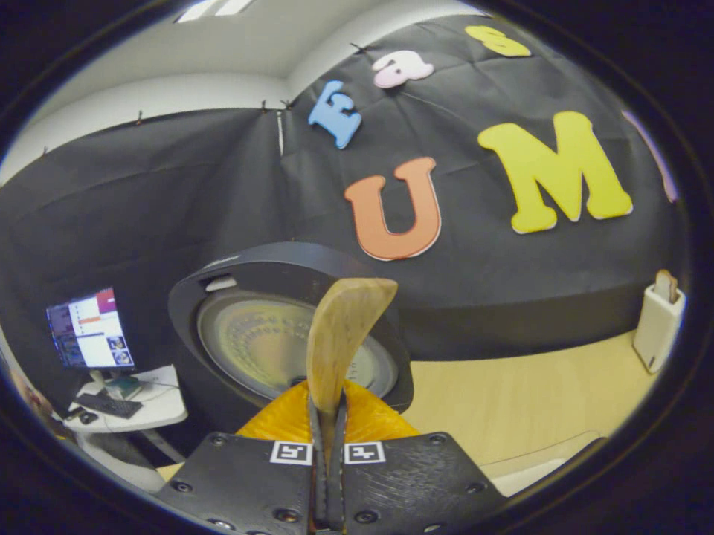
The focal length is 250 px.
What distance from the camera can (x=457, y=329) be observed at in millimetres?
626

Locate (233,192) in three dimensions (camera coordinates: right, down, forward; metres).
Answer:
(-0.515, -0.380, 0.913)

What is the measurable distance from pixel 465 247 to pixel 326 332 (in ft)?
1.898

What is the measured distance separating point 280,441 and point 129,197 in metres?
1.150

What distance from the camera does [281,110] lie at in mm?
1001

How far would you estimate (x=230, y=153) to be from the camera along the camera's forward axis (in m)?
0.898

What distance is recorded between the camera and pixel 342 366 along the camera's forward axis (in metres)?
0.098

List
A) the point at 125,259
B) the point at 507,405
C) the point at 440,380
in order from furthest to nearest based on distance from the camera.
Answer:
the point at 125,259
the point at 440,380
the point at 507,405

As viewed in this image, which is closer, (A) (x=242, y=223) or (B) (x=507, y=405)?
(B) (x=507, y=405)

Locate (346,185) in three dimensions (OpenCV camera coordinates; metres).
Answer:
(-0.028, -0.329, 0.819)

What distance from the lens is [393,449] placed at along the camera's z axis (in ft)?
0.198

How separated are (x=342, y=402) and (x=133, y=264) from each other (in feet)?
3.516

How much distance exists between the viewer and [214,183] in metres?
0.841

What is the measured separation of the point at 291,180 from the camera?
3.238ft

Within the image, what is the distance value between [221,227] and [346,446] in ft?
3.293

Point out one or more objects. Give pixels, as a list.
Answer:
- chopstick holder (659, 319)

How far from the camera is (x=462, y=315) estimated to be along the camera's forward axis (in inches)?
23.96

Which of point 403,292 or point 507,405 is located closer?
point 507,405
